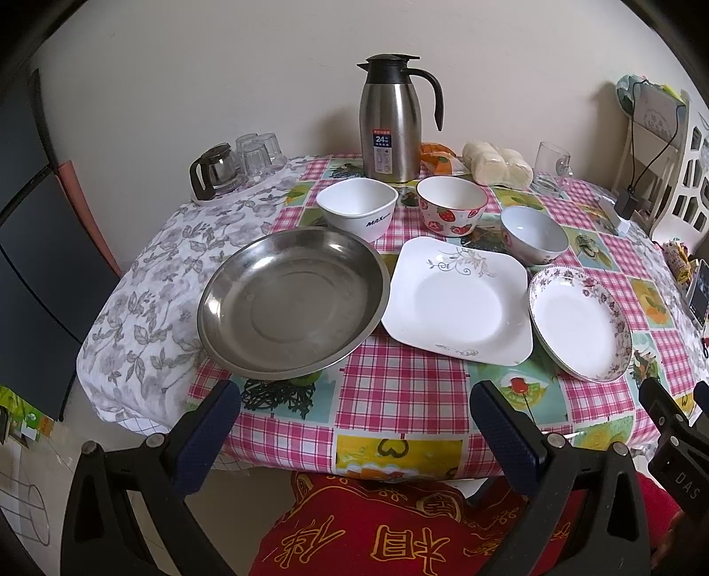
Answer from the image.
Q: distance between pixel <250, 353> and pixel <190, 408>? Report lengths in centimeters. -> Best guess: 9.7 cm.
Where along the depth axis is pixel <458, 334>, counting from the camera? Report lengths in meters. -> 0.278 m from the camera.
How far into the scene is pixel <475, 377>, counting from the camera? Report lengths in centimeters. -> Depth: 24.8 cm.
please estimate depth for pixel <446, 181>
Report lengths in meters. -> I'd estimate 0.406 m.
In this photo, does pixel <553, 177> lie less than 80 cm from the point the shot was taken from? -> yes
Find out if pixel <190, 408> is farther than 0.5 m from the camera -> no
